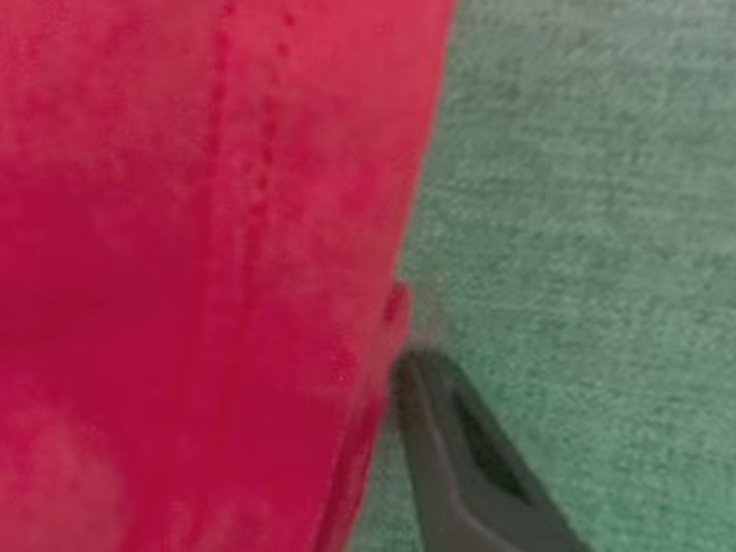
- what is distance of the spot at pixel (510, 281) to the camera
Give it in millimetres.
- Estimated at 94 mm.
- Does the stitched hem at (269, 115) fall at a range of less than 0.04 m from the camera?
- no
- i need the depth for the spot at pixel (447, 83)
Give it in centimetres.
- Looks like 9.0 cm.
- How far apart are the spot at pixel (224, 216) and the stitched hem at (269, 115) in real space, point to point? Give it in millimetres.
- Around 11 mm.
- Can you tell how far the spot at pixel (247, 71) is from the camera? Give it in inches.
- Maybe 3.2 in.
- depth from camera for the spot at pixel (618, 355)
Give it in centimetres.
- Somewhere near 9.6 cm.
